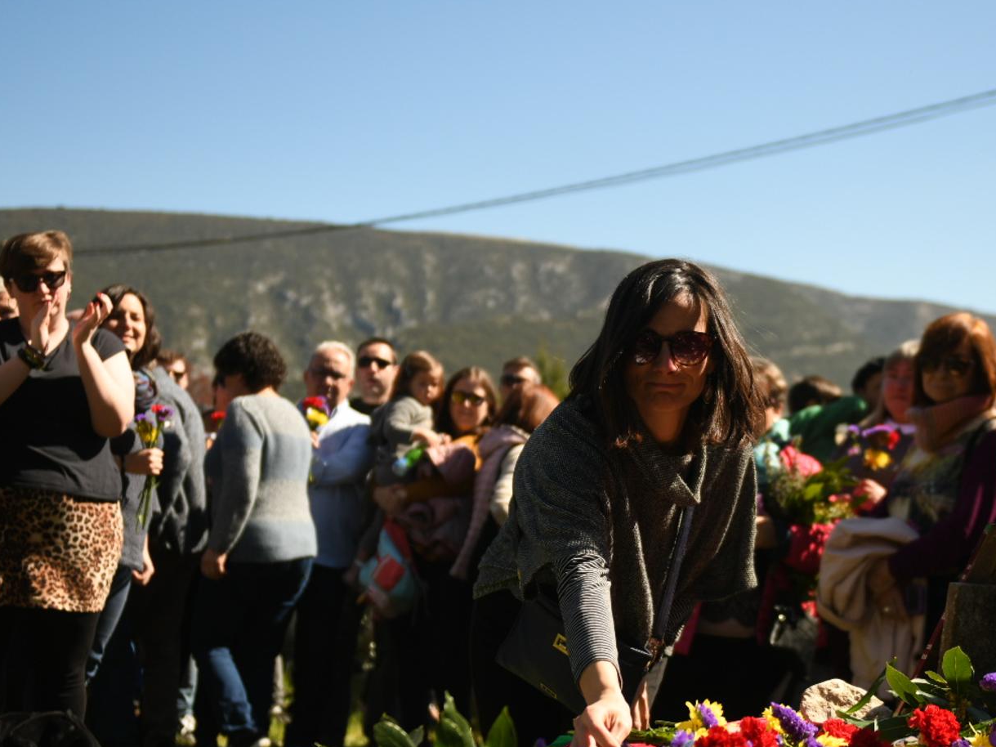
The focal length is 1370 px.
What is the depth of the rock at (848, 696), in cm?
354.7
